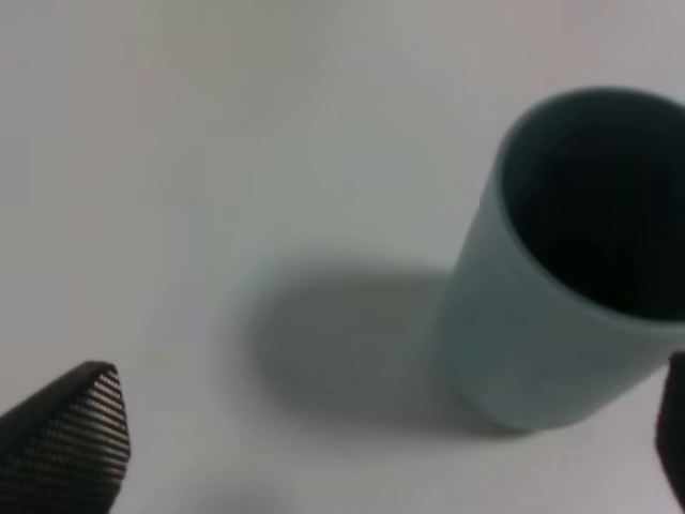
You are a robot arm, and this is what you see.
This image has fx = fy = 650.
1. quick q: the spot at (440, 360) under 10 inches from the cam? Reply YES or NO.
YES.
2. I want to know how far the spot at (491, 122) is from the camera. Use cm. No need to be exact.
~28 centimeters.
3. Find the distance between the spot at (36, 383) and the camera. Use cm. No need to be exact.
~20 centimeters.
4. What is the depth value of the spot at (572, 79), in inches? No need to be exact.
~12 inches.
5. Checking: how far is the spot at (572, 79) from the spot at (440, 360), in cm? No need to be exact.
~16 centimeters.
